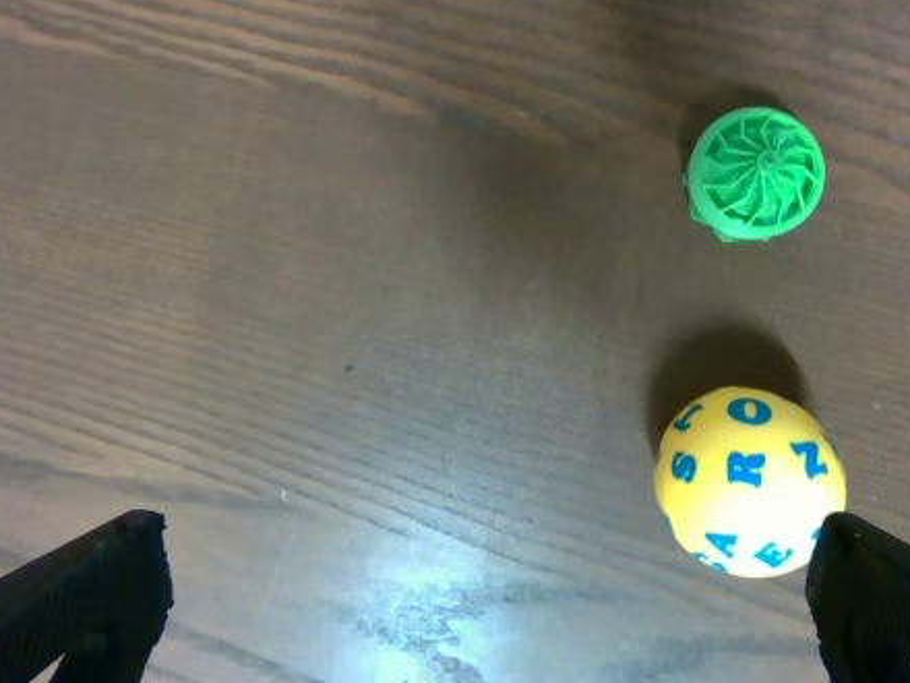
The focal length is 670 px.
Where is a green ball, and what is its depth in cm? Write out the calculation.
Pixel: (755, 174)
Opposite edges: (685, 174), (824, 174)
Apparent span = 824 - 685 = 139 px
Actual span ≈ 5.2 cm
Depth = focal length · actual span / apparent span = 670 · 5.2 / 139 = 25.1 cm
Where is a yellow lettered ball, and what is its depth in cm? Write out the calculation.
Pixel: (751, 477)
Opposite edges: (696, 558), (795, 406)
Apparent span = √((795 - 696)² + (558 - 406)²) = 181 px
Actual span ≈ 6.3 cm
Depth = focal length · actual span / apparent span = 670 · 6.3 / 181 = 23.3 cm
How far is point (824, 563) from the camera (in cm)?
9.5
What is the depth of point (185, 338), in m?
0.30
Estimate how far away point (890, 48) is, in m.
0.28
